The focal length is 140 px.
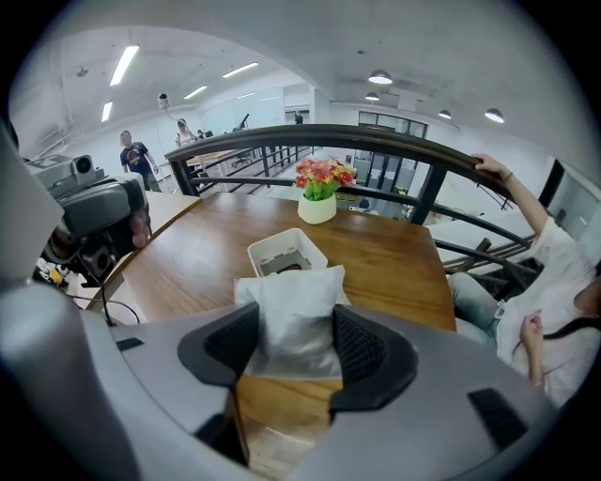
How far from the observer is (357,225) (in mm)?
442

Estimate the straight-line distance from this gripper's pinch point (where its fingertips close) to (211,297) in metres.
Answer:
0.27

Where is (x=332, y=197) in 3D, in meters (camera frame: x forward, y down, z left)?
(0.423, -0.121, -0.108)

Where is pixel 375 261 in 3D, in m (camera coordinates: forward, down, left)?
(0.336, 0.064, -0.199)

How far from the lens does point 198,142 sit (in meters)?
0.62

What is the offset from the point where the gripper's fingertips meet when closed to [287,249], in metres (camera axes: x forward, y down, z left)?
(0.253, -0.021, 0.019)

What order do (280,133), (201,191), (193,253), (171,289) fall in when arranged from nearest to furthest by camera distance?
1. (171,289)
2. (193,253)
3. (280,133)
4. (201,191)

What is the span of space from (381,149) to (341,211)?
0.865ft

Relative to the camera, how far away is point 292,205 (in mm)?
560

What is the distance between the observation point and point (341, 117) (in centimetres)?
557.2

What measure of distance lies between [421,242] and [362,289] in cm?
28.3

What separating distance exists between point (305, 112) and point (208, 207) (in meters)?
7.22

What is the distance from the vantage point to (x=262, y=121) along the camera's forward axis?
4.28 metres

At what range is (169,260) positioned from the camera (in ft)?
1.21

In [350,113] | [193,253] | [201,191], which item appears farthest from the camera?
[350,113]

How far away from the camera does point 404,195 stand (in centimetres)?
49.0

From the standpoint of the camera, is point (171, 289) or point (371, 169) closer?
point (171, 289)

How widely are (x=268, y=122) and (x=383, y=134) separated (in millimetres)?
5643

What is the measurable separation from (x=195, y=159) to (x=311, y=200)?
2640 mm

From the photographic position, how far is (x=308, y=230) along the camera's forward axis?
43.9 cm

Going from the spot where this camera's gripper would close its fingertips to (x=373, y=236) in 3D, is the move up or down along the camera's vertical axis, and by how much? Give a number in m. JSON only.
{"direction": "up", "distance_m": 0.055}

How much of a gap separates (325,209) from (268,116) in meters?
5.75

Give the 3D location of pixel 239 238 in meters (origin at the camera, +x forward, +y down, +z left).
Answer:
(0.431, 0.004, 0.184)

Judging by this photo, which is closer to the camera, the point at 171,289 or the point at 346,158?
the point at 171,289

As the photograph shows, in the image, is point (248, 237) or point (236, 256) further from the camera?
point (248, 237)

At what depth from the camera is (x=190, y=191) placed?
92.8 cm

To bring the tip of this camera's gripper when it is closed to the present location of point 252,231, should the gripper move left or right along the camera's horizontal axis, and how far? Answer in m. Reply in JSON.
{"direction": "left", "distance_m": 0.144}
